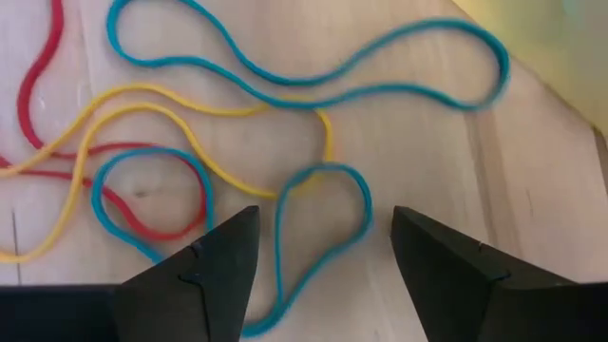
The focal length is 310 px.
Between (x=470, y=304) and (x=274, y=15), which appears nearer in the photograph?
(x=470, y=304)

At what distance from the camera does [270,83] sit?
0.106 meters

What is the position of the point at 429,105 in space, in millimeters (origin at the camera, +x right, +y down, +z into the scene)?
(43, -22, 105)

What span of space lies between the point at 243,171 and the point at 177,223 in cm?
2.9

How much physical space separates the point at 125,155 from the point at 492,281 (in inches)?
4.39

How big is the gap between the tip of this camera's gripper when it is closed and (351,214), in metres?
0.008

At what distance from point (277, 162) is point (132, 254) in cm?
5.9

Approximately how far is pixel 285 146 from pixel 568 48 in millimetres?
100

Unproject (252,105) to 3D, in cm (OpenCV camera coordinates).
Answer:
(-1.7, -2.2, 10.6)

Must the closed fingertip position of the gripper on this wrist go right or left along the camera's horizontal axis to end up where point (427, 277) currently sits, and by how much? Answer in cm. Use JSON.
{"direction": "right", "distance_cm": 2.3}

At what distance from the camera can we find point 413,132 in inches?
4.13

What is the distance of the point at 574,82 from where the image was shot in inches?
4.08

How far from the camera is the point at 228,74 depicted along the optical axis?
0.105 metres

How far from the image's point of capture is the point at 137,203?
0.105 meters

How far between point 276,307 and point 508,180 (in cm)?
8.9

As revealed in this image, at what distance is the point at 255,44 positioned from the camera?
106mm

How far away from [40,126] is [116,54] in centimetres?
3.7

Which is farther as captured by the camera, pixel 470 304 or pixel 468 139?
pixel 468 139

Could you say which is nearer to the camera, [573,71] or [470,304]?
[470,304]

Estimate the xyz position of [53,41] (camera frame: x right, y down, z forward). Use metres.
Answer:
(-0.088, -0.045, 0.108)

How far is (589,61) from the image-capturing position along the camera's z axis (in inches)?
3.97

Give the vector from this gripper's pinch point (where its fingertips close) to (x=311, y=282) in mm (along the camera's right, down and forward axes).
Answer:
(-8, 19, -5)

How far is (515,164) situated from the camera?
0.342 feet

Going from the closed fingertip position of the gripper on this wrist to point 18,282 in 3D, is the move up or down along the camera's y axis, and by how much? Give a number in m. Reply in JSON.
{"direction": "down", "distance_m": 0.020}

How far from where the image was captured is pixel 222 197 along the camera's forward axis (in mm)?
105
